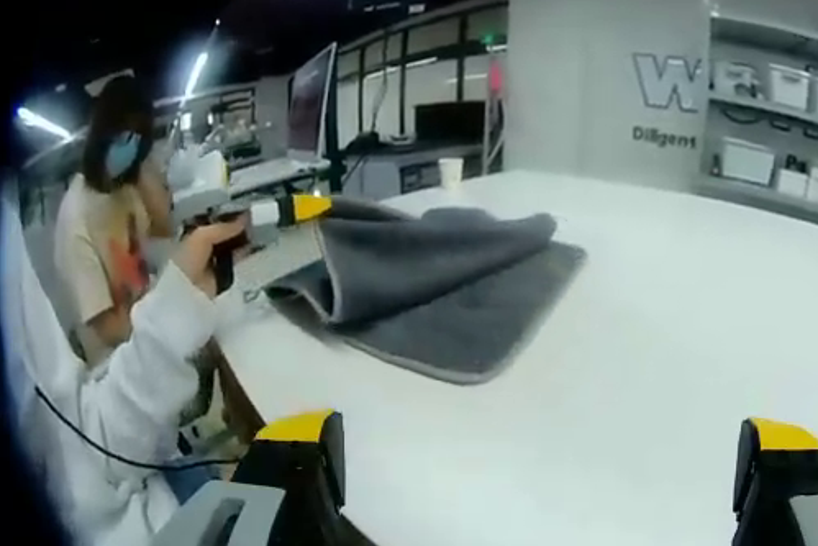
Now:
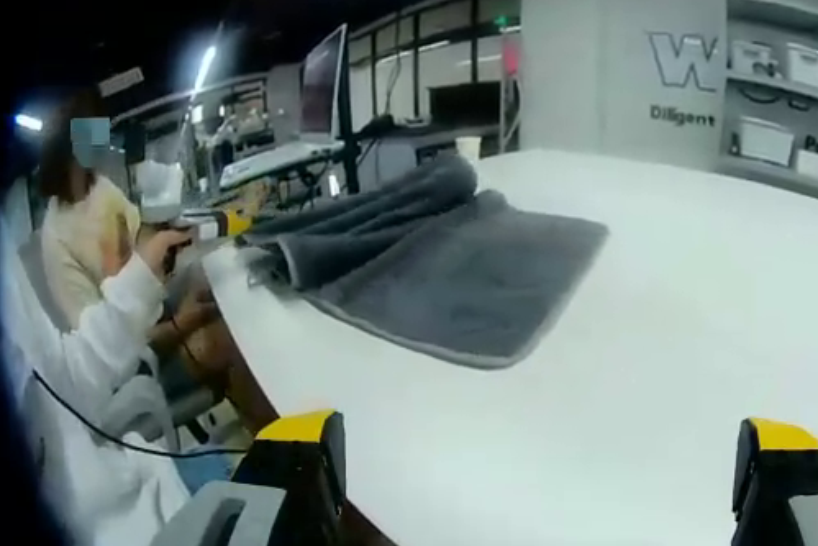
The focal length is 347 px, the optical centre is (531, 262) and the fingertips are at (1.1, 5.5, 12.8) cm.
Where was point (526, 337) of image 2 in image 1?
[506, 354]
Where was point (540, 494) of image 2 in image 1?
[519, 502]
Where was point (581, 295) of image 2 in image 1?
[560, 314]
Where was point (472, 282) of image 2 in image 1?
[453, 301]
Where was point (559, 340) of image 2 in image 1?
[541, 356]
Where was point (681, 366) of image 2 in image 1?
[656, 383]
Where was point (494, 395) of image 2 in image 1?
[476, 409]
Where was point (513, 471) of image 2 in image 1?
[494, 480]
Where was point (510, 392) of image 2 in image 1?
[493, 406]
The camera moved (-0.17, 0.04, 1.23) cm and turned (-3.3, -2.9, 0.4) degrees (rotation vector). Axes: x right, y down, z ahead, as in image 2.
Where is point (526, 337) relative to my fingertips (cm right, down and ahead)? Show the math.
In image 1: (506, 354)
Lens distortion: small
Without the rotation = (506, 354) rotated by (3.3, 2.9, -0.4) degrees = (524, 333)
Parallax in y = 333 − 337 = -4 px, too small to triangulate
Depth by eye ≈ 27.1 cm
Right of the camera = (x − centre x) × depth / focal length = (526 − 531) × 27.1 / 347 = -0.4 cm
Down from the camera = (y − centre y) × depth / focal length = (337 − 262) × 27.1 / 347 = 5.9 cm
From the fingertips = (right, down, depth) − fingertips = (-0.4, 5.9, 27.1) − (1.1, 5.5, 12.8) = (-1.5, 0.4, 14.3) cm
Between the fingers? no
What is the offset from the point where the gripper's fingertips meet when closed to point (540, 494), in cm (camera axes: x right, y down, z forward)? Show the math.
In image 1: (519, 502)
Lens distortion: too large to triangulate
Depth by eye ≈ 15.5 cm
Right of the camera ≈ 0.5 cm
Down from the camera ≈ 12.3 cm
From the fingertips = (right, down, depth) − fingertips = (0.5, 12.3, 15.5) − (1.1, 5.5, 12.8) = (-0.6, 6.8, 2.7) cm
Between the fingers? no
